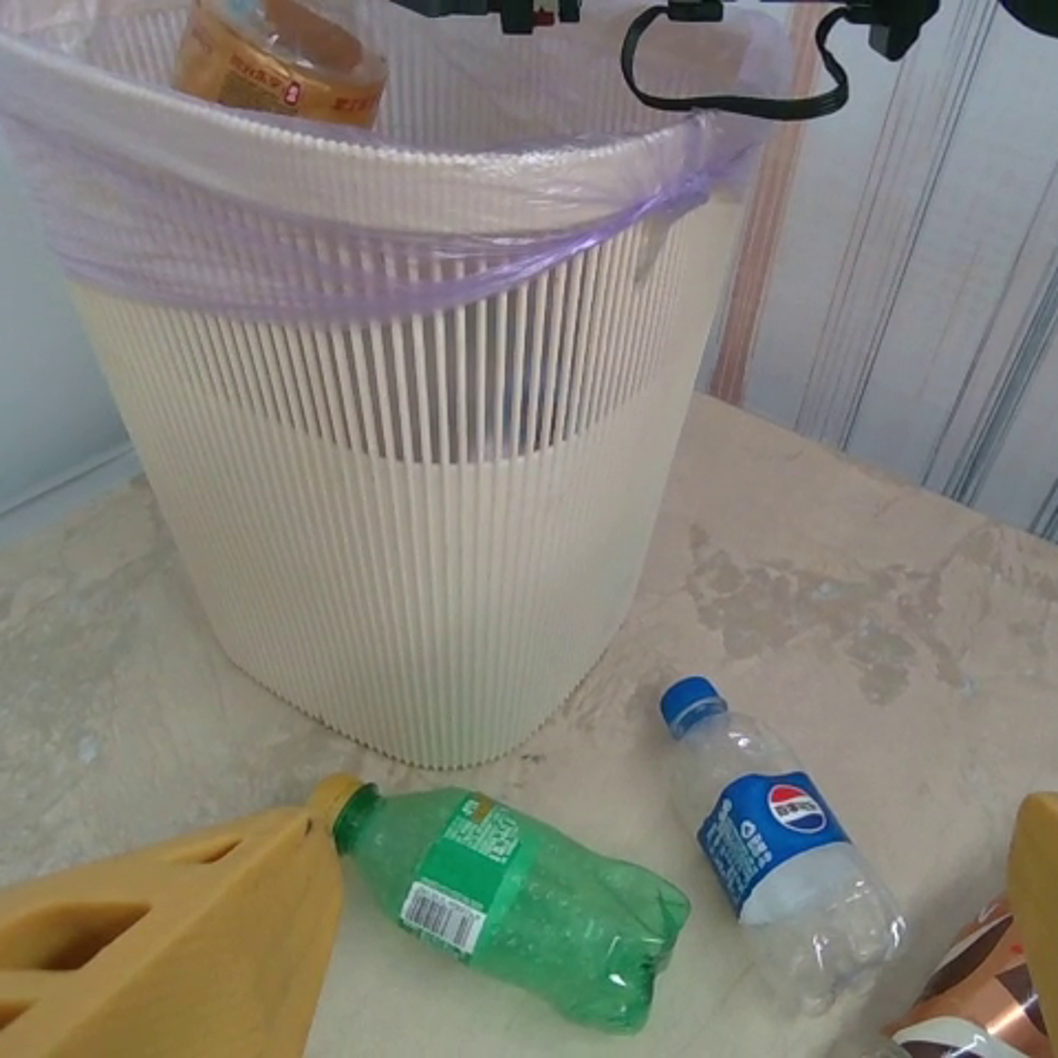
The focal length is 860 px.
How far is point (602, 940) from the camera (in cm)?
31.9
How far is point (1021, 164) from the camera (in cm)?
57.6
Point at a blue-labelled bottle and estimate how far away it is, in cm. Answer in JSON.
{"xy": [790, 847], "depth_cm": 35.3}
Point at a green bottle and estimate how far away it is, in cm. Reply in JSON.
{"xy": [516, 893], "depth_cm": 32.1}
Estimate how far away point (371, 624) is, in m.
0.344
